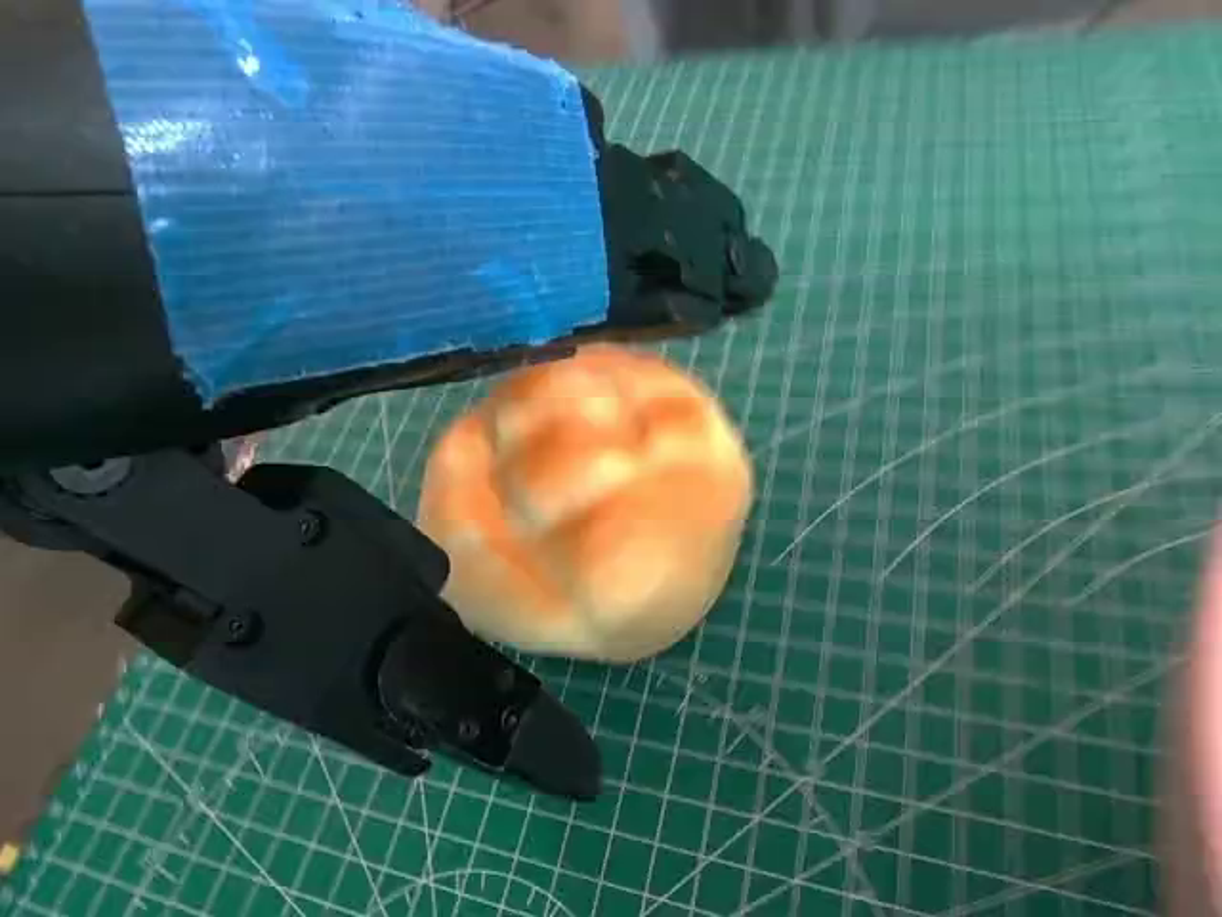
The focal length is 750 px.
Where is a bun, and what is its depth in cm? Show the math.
Pixel: (585, 495)
Edges: (427, 467), (741, 534)
Span in the image = √((741 − 427)² + (534 − 467)²) = 321 px
Actual span ≈ 6.9 cm
Distance = focal length × actual span / span in the image = 750 × 6.9 / 321 = 16.1 cm
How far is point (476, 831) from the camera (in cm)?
16.1
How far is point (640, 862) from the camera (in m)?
0.15
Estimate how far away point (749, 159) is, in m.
0.26
